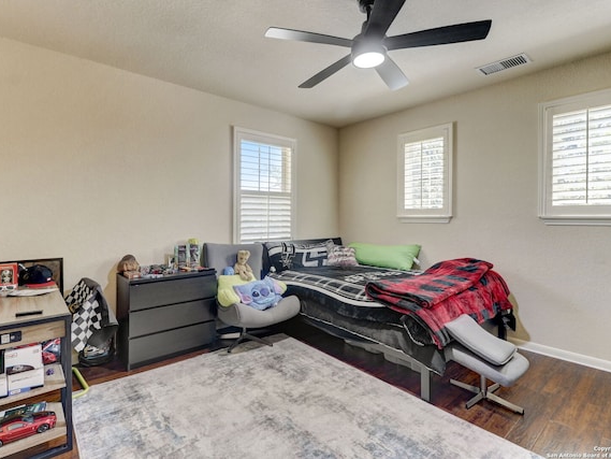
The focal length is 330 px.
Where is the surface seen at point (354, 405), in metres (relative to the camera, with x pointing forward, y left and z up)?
(2.17, -0.32, -1.16)

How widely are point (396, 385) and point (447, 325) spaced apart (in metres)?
0.65

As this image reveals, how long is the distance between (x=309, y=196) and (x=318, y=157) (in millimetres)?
594

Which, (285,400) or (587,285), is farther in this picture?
(587,285)

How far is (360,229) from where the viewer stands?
4.77m

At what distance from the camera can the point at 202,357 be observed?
2.88 m

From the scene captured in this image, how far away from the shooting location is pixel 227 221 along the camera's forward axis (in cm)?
378

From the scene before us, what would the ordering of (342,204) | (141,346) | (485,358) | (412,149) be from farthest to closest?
(342,204), (412,149), (141,346), (485,358)

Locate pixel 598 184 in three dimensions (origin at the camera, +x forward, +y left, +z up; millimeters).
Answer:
(2833, -2465, 381)

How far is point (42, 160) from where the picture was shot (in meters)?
2.64

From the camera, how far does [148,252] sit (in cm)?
320

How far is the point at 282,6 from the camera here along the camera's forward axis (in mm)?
2124

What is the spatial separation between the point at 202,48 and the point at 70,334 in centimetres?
227

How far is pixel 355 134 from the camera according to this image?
4799mm

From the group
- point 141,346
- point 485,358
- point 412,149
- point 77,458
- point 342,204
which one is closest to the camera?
point 77,458

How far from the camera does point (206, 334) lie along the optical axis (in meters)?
3.04

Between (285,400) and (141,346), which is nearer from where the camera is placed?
(285,400)

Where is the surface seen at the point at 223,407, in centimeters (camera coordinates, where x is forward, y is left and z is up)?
(212, 54, -116)

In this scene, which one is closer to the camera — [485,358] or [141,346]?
[485,358]

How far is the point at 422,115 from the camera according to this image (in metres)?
4.01

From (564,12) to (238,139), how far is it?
9.80 ft

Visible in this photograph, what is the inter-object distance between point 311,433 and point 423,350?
89cm

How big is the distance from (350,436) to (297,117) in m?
3.77
